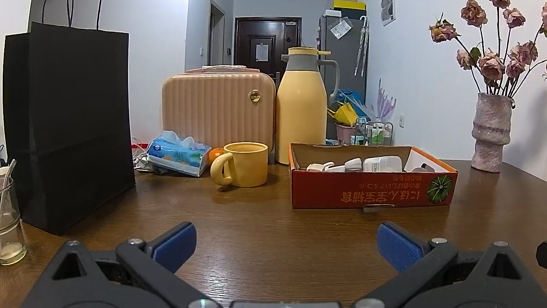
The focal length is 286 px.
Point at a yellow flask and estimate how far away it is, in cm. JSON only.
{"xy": [302, 109], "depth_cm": 72.6}
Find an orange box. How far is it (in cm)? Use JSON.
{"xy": [368, 194], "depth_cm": 49.1}
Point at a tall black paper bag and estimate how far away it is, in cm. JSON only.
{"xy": [70, 128], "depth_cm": 36.4}
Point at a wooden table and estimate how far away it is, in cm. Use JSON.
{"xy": [273, 243], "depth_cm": 38.7}
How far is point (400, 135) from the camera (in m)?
2.134
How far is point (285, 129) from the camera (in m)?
0.746
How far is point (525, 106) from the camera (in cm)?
75.0
